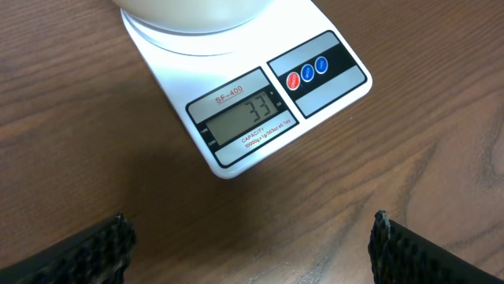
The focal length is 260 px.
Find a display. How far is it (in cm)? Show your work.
Position in the image: (256, 109)
Endpoints: (212, 134), (271, 100)
Span in pixels = √((271 - 212)² + (134 - 100)²) = 68 px
Physical span ≈ 5.1 cm
Distance = focal length · physical span / span in pixels = 260 · 5.1 / 68 = 19.5 cm
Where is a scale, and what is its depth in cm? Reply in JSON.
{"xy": [257, 79], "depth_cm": 19.7}
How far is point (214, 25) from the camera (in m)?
0.17
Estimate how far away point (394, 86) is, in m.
0.23
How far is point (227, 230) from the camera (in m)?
0.18
